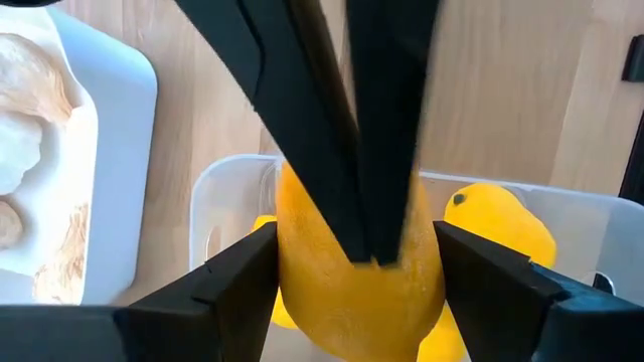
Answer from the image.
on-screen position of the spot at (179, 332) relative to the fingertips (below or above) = Below
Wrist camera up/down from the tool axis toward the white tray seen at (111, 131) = Up
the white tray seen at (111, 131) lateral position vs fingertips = 4.9 inches left
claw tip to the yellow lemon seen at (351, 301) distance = 1.2 inches
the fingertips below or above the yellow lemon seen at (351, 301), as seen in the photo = Above
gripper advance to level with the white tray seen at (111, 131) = 2.9 inches
